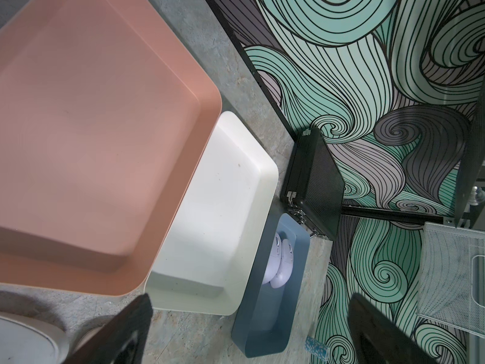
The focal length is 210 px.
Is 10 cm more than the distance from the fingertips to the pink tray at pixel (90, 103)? no
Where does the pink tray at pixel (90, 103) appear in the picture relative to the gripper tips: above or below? above
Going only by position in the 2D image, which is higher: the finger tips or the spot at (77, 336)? the finger tips
